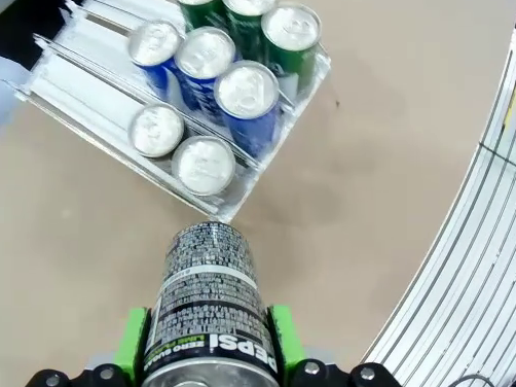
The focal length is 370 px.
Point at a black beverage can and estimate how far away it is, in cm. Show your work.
Location: (208, 305)
Endpoints: (148, 332), (270, 332)
Span in the image = 270 − 148 = 122 px
Actual span ≈ 4.3 cm
Depth = focal length × actual span / span in the image = 370 × 4.3 / 122 = 13.0 cm
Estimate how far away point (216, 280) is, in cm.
14.0
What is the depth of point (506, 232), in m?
0.483
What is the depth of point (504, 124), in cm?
50.5
